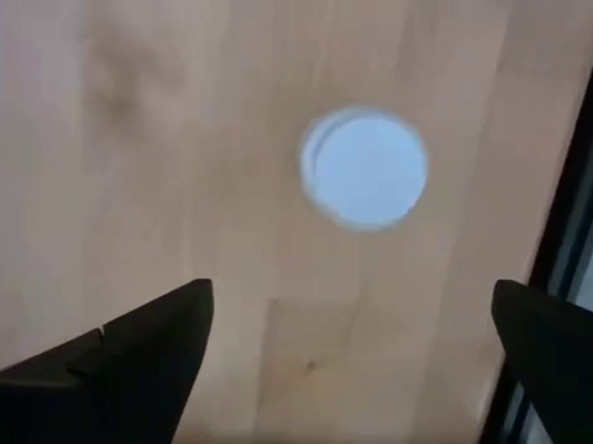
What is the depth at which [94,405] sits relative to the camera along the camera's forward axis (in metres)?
0.061

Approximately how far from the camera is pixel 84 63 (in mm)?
181

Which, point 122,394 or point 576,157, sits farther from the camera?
point 576,157

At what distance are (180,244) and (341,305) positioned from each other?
9.2cm

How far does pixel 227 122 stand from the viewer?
0.192 meters

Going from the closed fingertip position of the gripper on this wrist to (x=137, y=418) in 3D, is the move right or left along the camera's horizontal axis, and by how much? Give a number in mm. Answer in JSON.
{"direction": "left", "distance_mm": 41}

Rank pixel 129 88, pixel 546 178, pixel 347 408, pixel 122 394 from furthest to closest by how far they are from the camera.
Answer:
1. pixel 347 408
2. pixel 546 178
3. pixel 129 88
4. pixel 122 394

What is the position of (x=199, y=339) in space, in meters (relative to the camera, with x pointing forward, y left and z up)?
(0.099, 0.024, -0.029)

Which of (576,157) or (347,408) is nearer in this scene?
(576,157)

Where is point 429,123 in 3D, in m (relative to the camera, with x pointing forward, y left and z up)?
(0.197, -0.066, 0.049)

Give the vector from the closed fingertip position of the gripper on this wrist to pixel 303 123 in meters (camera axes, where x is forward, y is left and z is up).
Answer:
(0.085, 0.008, 0.068)

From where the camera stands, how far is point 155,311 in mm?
84

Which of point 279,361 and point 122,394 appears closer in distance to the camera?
point 122,394

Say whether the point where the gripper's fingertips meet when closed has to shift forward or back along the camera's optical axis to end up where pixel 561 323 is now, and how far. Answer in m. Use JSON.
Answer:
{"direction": "back", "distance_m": 0.034}

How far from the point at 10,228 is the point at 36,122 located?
5.6 cm

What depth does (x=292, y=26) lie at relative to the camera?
182 mm

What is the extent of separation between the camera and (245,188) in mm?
201

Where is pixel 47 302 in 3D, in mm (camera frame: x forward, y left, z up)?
(211, 131, -43)

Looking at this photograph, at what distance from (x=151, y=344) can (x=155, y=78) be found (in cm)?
14.5

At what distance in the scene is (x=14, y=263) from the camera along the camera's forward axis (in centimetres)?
20.4

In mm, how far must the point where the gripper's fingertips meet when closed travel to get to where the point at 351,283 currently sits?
111

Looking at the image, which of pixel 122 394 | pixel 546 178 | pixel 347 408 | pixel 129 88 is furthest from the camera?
pixel 347 408

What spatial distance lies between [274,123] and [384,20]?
0.069 metres

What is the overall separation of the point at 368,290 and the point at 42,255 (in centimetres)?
17.1

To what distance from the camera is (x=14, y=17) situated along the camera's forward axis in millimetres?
175

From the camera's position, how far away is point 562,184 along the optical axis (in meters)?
0.209

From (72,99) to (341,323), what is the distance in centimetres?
17.6
